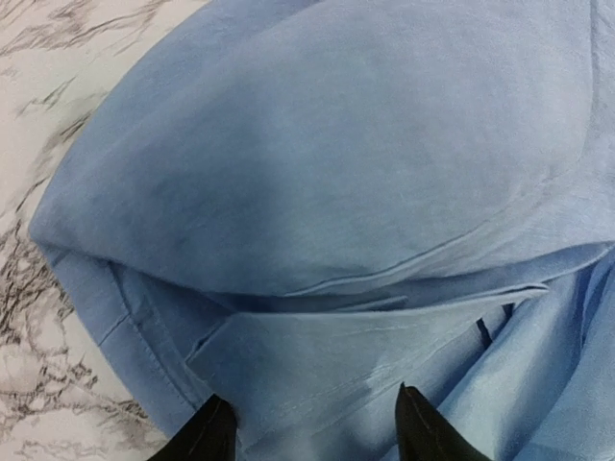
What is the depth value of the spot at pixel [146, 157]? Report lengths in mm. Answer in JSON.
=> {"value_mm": 92}
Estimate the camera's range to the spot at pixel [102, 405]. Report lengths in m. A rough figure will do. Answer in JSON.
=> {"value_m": 0.10}
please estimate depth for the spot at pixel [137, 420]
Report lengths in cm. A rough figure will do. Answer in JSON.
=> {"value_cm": 11}
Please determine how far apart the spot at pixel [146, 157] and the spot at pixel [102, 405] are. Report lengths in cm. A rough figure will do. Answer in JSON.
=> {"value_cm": 10}
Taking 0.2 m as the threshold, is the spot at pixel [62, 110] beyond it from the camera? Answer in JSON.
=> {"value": false}
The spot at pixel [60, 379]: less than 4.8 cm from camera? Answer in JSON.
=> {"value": false}
